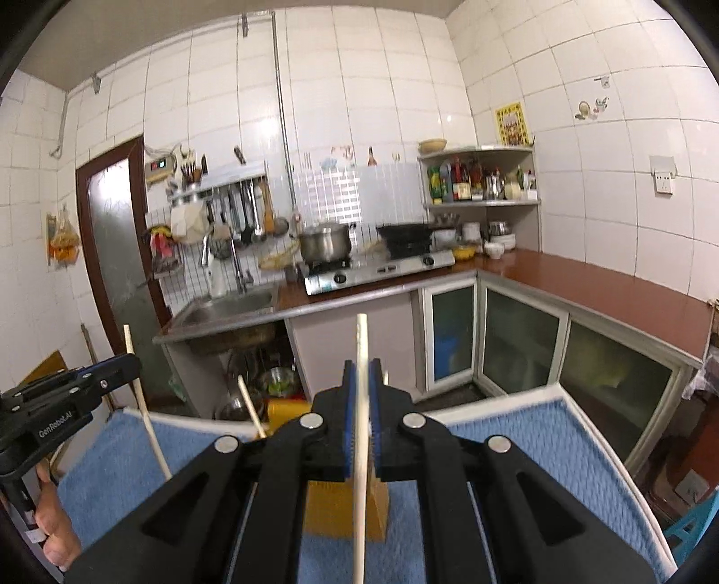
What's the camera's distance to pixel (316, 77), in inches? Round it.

52 in

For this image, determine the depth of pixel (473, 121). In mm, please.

1635 mm

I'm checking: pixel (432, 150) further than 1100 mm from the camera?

Yep

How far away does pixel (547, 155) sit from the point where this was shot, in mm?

1143 mm

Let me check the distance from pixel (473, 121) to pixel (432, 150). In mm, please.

577 mm

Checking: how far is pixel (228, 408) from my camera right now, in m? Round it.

1.29 m

